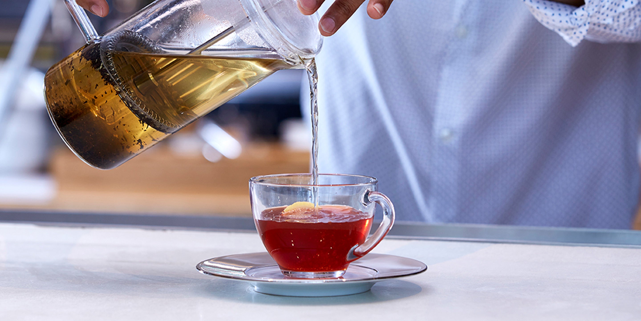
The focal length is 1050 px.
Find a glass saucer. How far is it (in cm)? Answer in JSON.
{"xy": [309, 287], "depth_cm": 64.6}
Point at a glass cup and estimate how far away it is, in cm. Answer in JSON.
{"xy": [320, 223], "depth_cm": 67.4}
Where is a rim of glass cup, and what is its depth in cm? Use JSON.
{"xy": [309, 174], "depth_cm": 73.3}
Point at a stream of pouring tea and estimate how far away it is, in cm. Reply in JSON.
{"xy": [314, 128], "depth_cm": 73.4}
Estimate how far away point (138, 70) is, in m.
0.722
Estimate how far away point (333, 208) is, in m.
0.681
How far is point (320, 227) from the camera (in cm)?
67.4
